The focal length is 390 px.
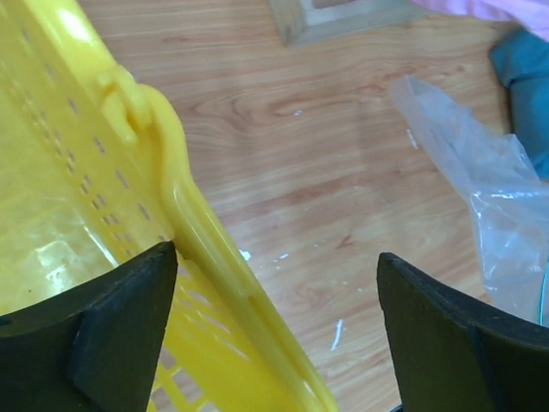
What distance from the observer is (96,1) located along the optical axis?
342 millimetres

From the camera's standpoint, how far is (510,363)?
0.204 ft

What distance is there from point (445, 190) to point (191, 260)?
1.421ft

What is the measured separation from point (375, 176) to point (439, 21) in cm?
23.5

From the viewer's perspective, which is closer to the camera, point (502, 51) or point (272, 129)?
point (272, 129)

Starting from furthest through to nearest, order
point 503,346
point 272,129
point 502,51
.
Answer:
point 502,51
point 272,129
point 503,346

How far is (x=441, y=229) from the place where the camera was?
0.483 m

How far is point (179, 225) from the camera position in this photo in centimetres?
12.6

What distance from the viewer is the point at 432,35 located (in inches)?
19.46

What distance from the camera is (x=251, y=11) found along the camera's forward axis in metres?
0.399

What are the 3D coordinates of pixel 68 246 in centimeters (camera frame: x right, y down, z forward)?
(-16.6, 3.3, 31.2)

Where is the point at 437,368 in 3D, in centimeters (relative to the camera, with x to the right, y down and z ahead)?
(3.8, 3.8, 9.0)

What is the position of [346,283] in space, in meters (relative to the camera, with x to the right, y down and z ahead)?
(0.078, 0.085, 0.425)

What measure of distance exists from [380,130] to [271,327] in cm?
36.8

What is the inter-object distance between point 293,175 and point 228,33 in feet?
0.512

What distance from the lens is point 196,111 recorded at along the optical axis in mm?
372

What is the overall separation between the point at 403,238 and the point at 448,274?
86mm

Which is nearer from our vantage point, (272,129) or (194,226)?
(194,226)

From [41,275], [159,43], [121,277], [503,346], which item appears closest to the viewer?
[503,346]

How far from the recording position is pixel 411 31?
0.481m

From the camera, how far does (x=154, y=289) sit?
0.401 feet

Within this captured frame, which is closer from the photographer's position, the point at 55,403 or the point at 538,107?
the point at 55,403

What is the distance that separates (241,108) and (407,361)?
0.320 metres
